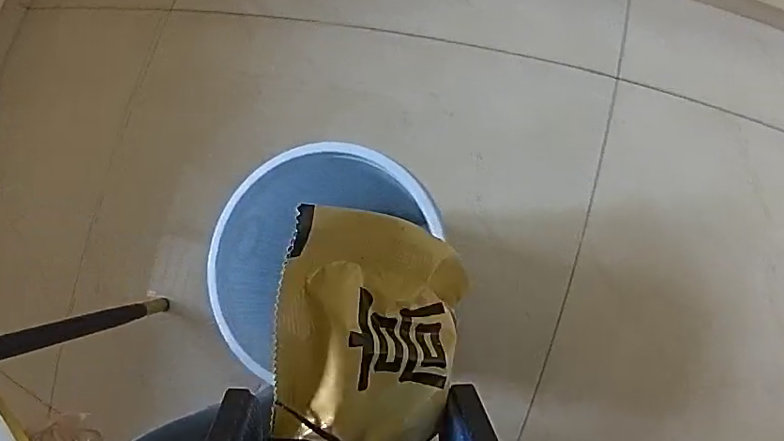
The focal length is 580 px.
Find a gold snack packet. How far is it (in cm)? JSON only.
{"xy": [369, 287], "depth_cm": 11.1}
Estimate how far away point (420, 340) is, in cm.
11.1
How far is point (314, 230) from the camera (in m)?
0.116
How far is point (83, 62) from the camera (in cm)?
100.4
